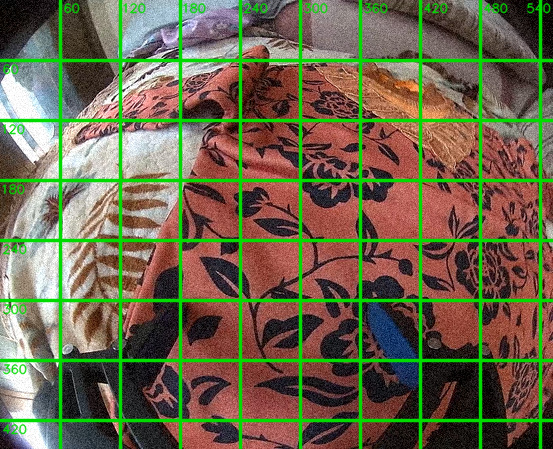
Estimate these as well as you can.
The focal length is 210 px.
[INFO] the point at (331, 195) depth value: 129 millimeters
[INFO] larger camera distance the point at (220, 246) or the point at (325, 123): the point at (325, 123)
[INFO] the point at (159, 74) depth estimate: 305 millimeters
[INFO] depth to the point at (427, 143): 164 millimeters
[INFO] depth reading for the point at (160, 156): 166 millimeters
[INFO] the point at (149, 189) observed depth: 146 millimeters
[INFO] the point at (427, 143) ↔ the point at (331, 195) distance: 149 millimeters
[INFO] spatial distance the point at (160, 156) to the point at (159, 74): 345 millimeters
